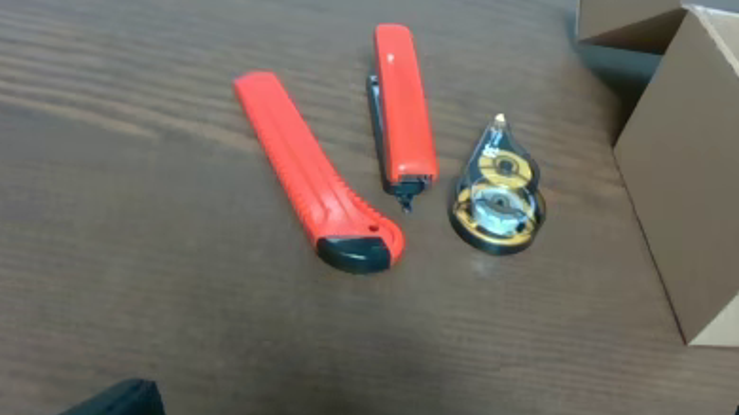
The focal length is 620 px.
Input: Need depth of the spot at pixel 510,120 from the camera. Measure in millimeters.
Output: About 365mm.
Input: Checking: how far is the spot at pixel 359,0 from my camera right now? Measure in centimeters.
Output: About 43.1cm.
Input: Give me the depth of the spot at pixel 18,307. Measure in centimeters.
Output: About 24.7cm.
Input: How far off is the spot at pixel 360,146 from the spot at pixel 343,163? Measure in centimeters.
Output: About 1.7cm.
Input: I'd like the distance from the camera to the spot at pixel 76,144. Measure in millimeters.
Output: About 306mm.
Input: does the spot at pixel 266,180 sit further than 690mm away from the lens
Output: No.
